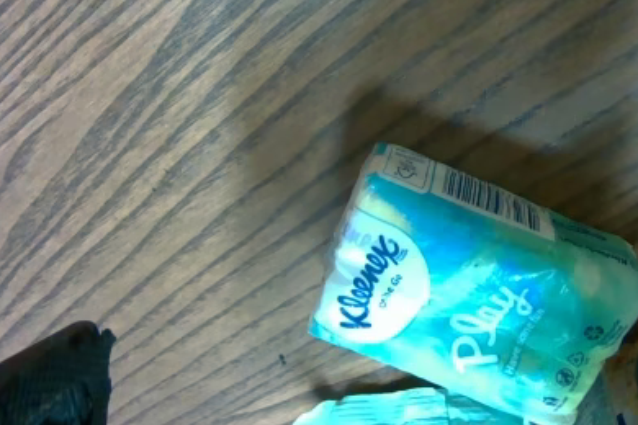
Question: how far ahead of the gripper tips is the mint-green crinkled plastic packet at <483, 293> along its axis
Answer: Approx. 3.1 cm.

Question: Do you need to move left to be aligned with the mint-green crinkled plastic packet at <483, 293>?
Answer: No.

